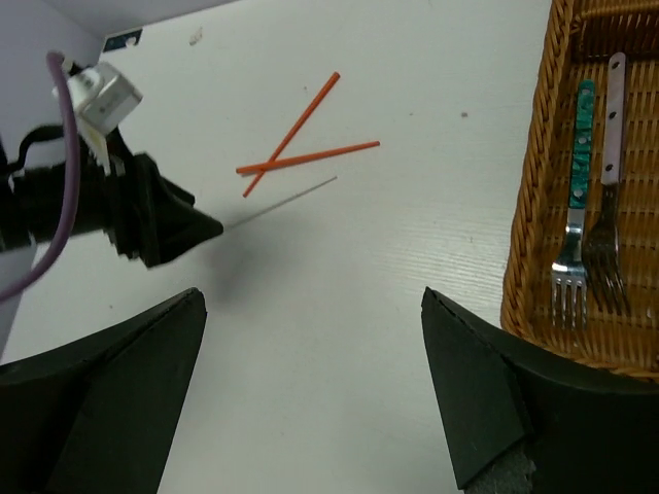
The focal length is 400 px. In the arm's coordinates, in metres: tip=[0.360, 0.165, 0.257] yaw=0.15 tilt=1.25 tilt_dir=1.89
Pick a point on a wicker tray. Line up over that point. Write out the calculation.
Wicker tray: at (589, 30)
Going straight down, the gripper lands at: (450, 350)
Offset right in the image ≈ 0.143 m
Offset up in the image ≈ 0.241 m
Image right, in the arm's axes = (cos(yaw), sin(yaw)) = (cos(0.15), sin(0.15)) = (0.989, 0.149)
Image up, in the arm's axes = (-sin(yaw), cos(yaw)) = (-0.149, 0.989)
Move = offset right × image right + offset up × image up = 0.143 × (0.989, 0.149) + 0.241 × (-0.149, 0.989) = (0.106, 0.260) m
Goal = tip + move = (0.360, 0.165) + (0.106, 0.260) = (0.466, 0.425) m
Distance to move = √(0.106² + 0.260²) = 0.281 m
Already lined up (within 0.02 m)? 0.281 ≥ 0.02, so no
